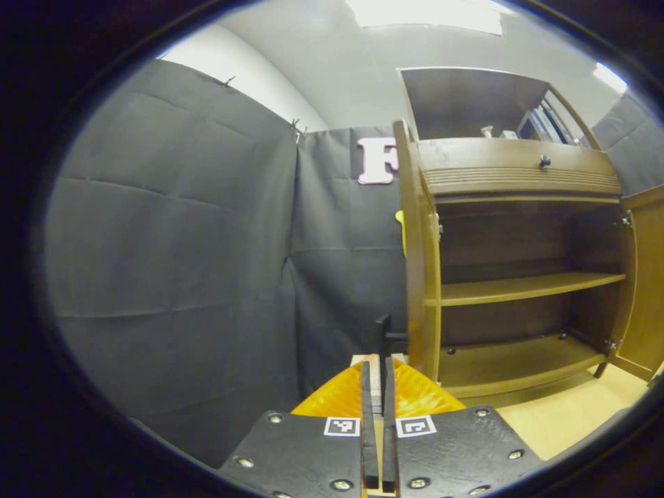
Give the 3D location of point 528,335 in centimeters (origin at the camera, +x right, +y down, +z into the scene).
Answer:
(74.2, 39.3, 53.9)

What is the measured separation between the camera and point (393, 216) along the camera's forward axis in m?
1.025

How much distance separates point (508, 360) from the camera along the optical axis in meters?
0.449

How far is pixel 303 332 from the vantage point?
0.997 meters

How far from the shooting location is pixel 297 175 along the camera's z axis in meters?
1.162

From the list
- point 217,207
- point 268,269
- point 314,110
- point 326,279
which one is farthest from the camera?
point 314,110

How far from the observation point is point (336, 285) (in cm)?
101.1

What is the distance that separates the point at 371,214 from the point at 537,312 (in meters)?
0.906

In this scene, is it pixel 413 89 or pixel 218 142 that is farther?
pixel 218 142

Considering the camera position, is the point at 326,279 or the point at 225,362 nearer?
the point at 225,362

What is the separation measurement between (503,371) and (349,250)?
856 mm

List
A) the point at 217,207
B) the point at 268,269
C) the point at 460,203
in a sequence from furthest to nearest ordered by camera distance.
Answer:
1. the point at 268,269
2. the point at 217,207
3. the point at 460,203

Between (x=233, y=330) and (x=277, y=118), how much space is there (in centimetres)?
128.1

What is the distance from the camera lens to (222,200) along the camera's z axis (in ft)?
2.551

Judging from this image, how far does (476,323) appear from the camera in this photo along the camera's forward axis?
0.659 m

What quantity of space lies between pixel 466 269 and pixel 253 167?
1022 millimetres

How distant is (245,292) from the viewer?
79.1 centimetres

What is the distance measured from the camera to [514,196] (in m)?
0.331

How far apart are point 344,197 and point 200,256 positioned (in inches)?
29.50

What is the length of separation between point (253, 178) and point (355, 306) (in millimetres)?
814

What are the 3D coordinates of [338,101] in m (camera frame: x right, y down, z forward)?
(-0.021, -2.112, 2.223)

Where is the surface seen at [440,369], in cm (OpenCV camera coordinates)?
(32.4, 43.7, 54.3)
